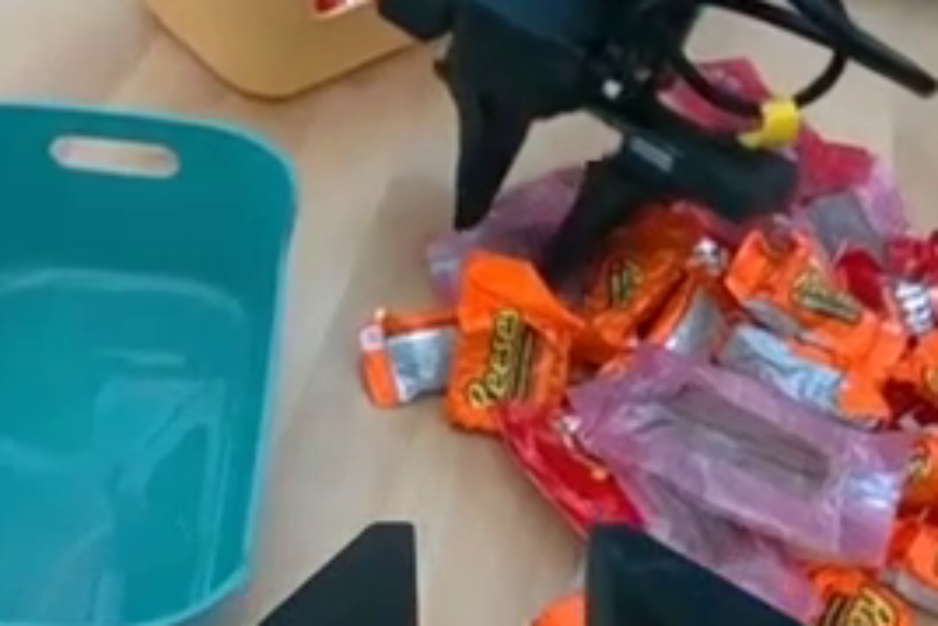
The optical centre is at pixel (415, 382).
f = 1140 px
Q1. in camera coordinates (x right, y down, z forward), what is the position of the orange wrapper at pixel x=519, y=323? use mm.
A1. (40, -22, 436)

